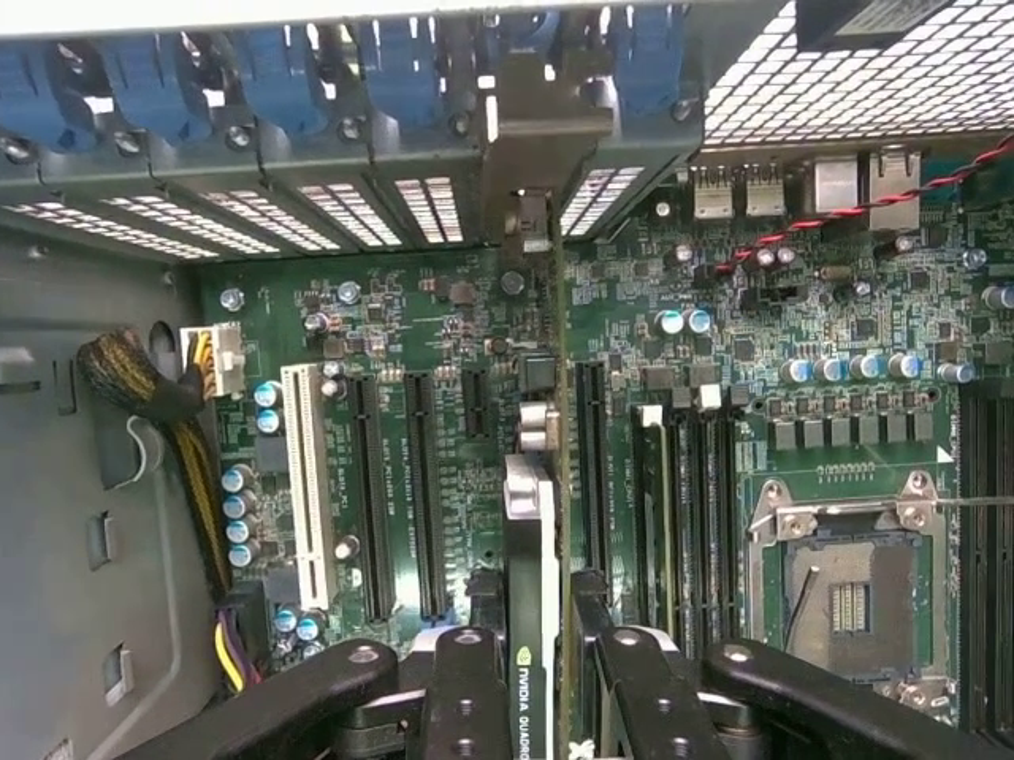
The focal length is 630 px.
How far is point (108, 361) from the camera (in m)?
0.156
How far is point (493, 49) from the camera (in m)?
0.109
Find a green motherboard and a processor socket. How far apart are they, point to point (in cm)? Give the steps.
Green motherboard: pixel (745, 363), depth ≈ 22.9 cm
Processor socket: pixel (848, 594), depth ≈ 23.4 cm
Difference across the image ≈ 9.7 cm
Depth difference = 23.4 − 22.9 = 0.5 cm
Total distance = √(difference across the image² + depth difference²) = √(9.7² + 0.5²) = 9.7 cm
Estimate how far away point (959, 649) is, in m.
0.237
